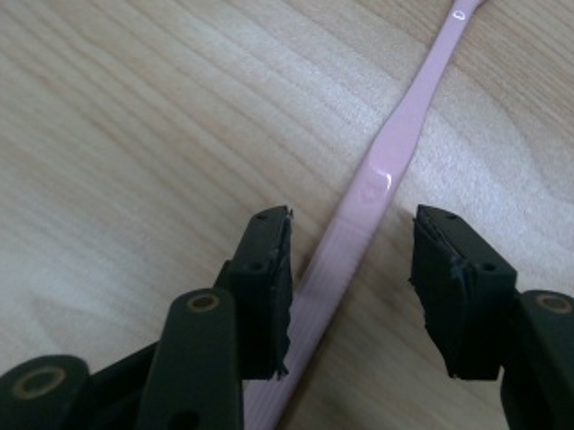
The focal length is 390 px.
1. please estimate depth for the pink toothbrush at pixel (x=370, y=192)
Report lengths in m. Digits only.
0.114
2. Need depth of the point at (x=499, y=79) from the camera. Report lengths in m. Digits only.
0.109
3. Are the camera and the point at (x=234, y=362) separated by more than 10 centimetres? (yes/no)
No.
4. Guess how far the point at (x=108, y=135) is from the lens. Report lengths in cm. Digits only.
12.6
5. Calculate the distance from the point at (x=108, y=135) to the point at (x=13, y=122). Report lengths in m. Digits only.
0.032
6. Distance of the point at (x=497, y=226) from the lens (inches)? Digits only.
4.3
